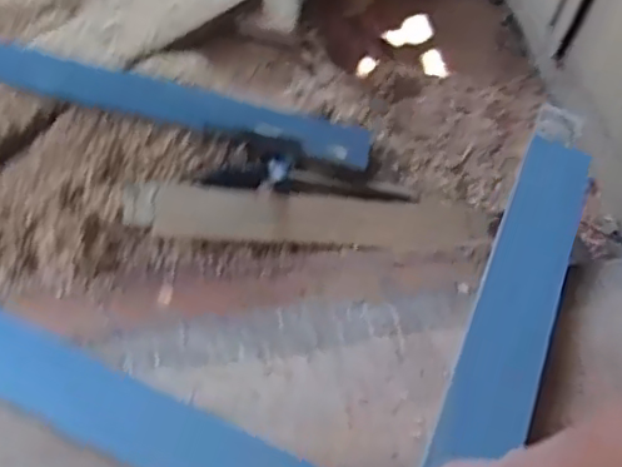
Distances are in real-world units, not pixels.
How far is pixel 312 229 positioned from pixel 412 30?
3.099ft

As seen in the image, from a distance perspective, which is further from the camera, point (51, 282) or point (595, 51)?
point (595, 51)

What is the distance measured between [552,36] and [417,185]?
60.3 centimetres

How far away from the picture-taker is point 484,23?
7.149ft

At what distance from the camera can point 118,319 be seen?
133.3 cm

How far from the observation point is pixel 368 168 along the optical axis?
1520mm

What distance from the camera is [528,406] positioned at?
3.391ft

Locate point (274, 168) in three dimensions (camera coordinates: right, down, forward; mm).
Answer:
(-70, -130, 1437)

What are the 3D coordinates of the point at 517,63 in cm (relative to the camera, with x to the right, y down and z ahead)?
(56.2, -46.6, 199.2)

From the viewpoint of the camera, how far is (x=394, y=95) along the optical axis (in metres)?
1.698

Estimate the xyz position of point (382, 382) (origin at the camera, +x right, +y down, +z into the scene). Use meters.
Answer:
(0.093, 0.191, 0.979)

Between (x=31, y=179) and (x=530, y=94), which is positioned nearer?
(x=31, y=179)

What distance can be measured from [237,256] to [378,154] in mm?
397

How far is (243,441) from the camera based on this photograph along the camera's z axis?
2.832 feet

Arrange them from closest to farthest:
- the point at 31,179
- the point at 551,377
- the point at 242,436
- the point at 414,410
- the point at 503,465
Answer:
1. the point at 503,465
2. the point at 242,436
3. the point at 414,410
4. the point at 551,377
5. the point at 31,179

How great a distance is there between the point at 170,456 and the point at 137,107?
72.9 cm

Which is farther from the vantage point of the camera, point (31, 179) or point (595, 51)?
point (595, 51)

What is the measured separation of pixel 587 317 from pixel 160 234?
736mm

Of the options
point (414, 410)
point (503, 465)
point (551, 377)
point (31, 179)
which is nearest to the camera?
point (503, 465)

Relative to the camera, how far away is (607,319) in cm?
109.1

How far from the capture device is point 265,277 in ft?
4.542

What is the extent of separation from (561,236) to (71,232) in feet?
2.780

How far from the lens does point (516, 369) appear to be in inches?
41.58
